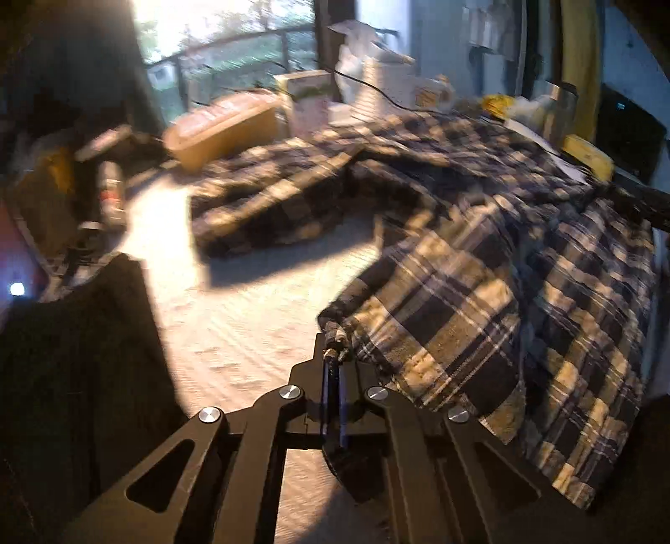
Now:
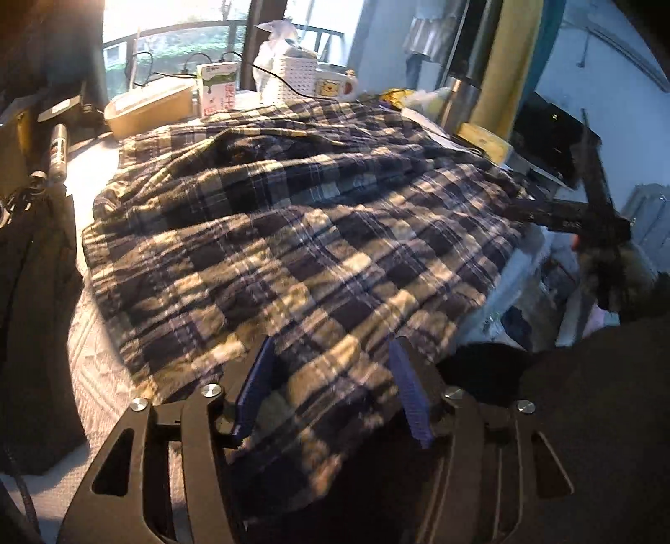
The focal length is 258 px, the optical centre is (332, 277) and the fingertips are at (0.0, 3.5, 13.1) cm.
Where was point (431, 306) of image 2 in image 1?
[615, 409]
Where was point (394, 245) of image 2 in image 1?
[587, 346]
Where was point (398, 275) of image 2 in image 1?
[594, 381]
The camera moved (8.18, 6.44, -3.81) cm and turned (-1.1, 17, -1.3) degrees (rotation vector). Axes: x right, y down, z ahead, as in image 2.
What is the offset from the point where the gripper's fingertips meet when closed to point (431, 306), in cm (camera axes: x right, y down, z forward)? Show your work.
Match in image 1: (615, 409)
Lens distortion: too large to triangulate
Depth ≈ 14.8 cm
Right of the camera ≈ 6.0 cm
Down from the camera ≈ 1.7 cm
From the fingertips = (right, down, depth) - fingertips = (6.0, 1.7, 14.8) - (0.0, 3.5, 13.1) = (6.0, -1.8, 1.7) cm
Between the fingers? no
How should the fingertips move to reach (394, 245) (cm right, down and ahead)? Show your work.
Match in image 1: (587, 346)
Lens distortion: too large to triangulate
Depth ≈ 17.8 cm
Right of the camera ≈ 4.4 cm
Down from the camera ≈ -2.3 cm
From the fingertips = (right, down, depth) - fingertips = (4.4, -2.3, 17.8) - (0.0, 3.5, 13.1) = (4.4, -5.8, 4.7) cm
Between the fingers? no
